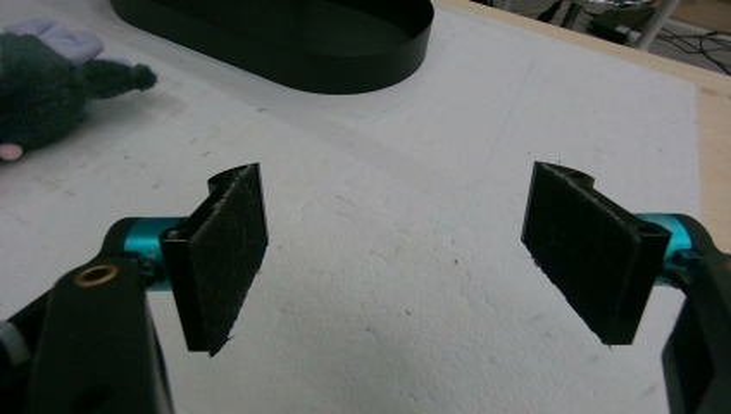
The real-world distance between the spot at pixel (380,200) and the plush toy at pixel (54,95) is approximately 18.2 cm.
In the depth comparison of the plush toy at pixel (54,95) and the spot at pixel (237,268), the closer one is the spot at pixel (237,268).
The distance from the camera to the spot at pixel (678,130) is 26.2 cm.
